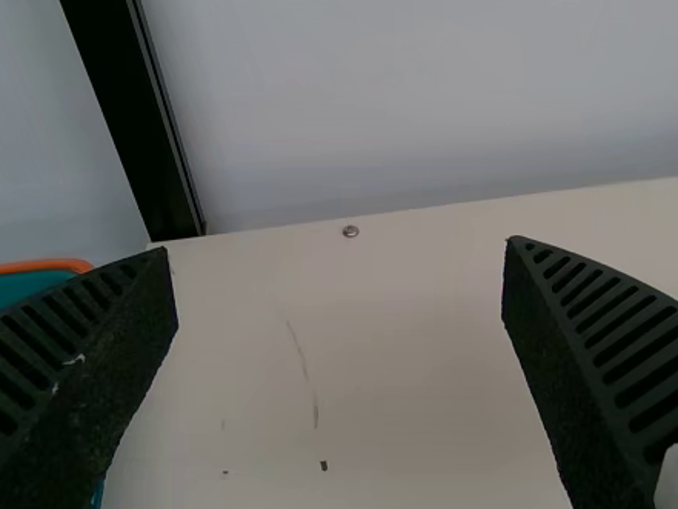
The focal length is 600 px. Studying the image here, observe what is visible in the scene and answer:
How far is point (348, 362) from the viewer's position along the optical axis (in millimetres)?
406

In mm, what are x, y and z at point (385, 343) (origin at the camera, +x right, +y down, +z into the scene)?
(32, 61, 414)

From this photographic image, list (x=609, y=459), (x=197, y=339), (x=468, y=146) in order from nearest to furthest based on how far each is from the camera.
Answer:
1. (x=609, y=459)
2. (x=197, y=339)
3. (x=468, y=146)

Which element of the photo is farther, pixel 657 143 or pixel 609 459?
pixel 657 143

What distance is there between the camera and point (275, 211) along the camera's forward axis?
0.559 m

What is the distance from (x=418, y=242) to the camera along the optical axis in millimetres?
481

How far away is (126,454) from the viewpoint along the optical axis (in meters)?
0.371

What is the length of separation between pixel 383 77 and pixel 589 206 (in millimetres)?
206

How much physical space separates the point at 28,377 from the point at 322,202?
1.536ft

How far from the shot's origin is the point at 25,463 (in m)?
0.082

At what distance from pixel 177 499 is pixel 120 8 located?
309 mm

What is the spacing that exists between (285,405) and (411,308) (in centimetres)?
11.4

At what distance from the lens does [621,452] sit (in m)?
0.075

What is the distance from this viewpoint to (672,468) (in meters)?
0.067

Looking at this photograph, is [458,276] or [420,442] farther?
[458,276]

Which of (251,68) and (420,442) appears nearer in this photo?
(420,442)

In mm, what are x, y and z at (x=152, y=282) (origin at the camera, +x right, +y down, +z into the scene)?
(-37, 6, 125)

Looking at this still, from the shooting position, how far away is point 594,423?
0.275 ft

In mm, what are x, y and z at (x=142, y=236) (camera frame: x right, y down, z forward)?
(-178, -17, 560)

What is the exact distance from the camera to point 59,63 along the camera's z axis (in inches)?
17.89

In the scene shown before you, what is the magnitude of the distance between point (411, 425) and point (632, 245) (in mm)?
241

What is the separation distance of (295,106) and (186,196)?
0.116 metres

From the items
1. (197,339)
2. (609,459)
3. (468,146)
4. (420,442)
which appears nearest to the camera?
(609,459)
